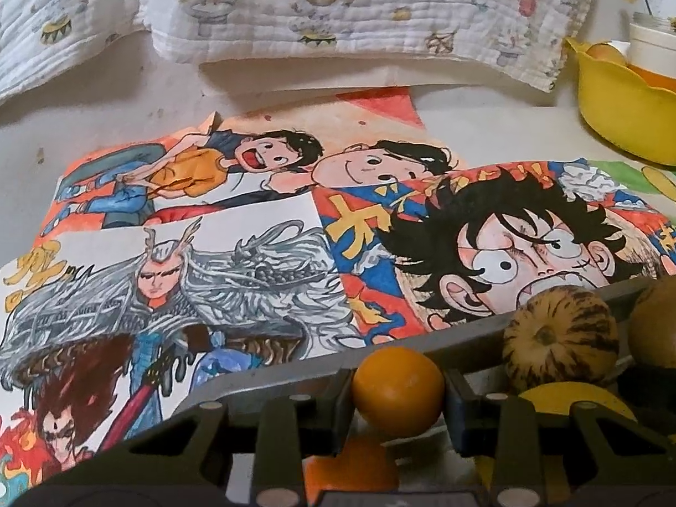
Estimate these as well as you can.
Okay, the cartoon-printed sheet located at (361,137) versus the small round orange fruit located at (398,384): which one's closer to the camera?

the small round orange fruit

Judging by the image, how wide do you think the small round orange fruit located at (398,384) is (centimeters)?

approx. 3.2 cm

